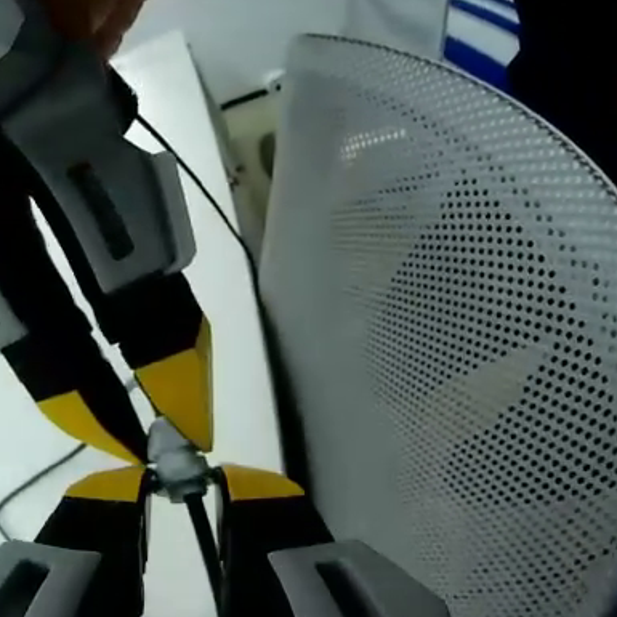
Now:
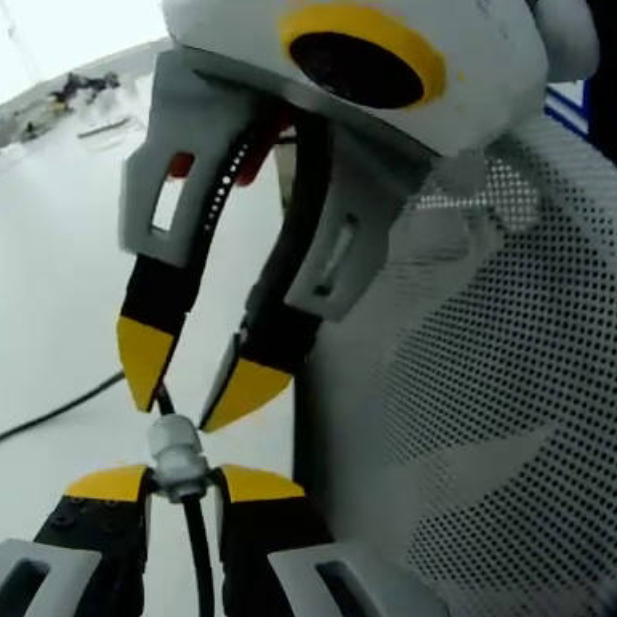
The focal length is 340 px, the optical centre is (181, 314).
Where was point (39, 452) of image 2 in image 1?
[66, 469]
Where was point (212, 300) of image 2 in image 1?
hidden
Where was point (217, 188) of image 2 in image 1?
moved
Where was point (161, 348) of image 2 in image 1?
moved
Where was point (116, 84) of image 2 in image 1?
hidden
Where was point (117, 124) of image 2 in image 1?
hidden
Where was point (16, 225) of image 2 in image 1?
out of view
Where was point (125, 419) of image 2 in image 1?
hidden
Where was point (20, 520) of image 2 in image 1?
hidden
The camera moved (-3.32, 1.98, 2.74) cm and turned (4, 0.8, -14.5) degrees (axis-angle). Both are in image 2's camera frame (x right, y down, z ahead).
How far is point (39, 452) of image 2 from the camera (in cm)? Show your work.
Match in image 1: (66, 469)
Lens distortion: too large to triangulate
Depth by eye ≈ 27.9 cm
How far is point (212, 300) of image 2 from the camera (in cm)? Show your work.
Match in image 1: hidden, so can't triangulate
Depth by eye ≈ 33.8 cm
